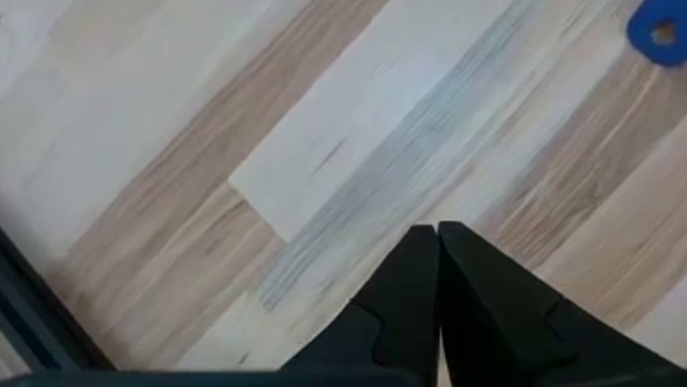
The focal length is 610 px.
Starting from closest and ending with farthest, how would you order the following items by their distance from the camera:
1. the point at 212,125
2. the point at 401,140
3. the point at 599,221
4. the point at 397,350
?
the point at 397,350 < the point at 599,221 < the point at 401,140 < the point at 212,125

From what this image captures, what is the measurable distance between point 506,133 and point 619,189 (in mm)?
54

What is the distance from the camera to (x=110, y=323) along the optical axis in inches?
12.32

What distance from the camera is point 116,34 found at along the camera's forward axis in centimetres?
31.8

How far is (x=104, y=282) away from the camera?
314mm

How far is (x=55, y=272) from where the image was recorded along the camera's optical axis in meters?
0.32

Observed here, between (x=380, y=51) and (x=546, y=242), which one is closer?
(x=546, y=242)

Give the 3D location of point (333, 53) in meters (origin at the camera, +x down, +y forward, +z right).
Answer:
(-0.067, 0.289, -0.005)

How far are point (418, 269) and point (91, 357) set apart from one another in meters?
0.26

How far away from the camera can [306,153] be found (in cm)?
29.0

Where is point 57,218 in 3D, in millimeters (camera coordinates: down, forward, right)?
(12, 322, -146)

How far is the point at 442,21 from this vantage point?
10.88 inches

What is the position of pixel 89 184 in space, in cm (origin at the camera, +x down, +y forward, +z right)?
(-0.5, 31.9, -12.9)

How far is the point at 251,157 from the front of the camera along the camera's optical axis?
0.975 ft

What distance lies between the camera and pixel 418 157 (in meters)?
0.28

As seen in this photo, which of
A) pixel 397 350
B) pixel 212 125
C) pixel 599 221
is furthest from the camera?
pixel 212 125

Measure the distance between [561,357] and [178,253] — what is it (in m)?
0.27

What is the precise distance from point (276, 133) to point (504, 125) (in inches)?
4.22

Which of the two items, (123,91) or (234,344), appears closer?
(234,344)

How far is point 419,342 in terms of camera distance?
0.215 feet

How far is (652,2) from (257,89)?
183mm

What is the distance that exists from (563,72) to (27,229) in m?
0.28

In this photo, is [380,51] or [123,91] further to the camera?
[123,91]
